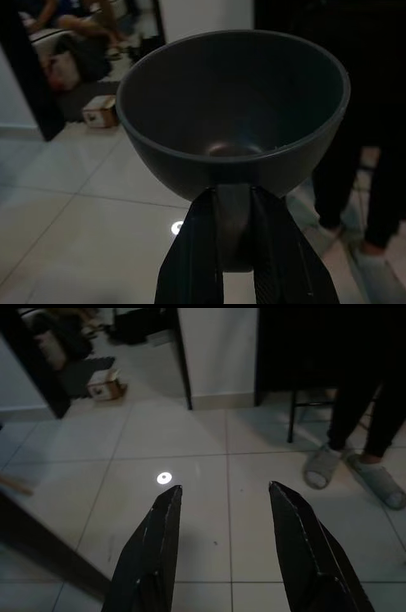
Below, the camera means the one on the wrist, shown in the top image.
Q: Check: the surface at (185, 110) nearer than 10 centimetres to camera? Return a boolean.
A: false
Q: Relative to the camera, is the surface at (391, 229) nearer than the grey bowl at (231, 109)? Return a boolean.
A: false
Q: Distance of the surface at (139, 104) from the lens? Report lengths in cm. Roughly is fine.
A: approximately 14 centimetres
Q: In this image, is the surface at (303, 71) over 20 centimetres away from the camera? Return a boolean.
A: false
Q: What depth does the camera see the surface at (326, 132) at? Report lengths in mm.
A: approximately 99 millimetres
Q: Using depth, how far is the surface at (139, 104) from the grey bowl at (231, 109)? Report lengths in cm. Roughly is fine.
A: approximately 5 centimetres
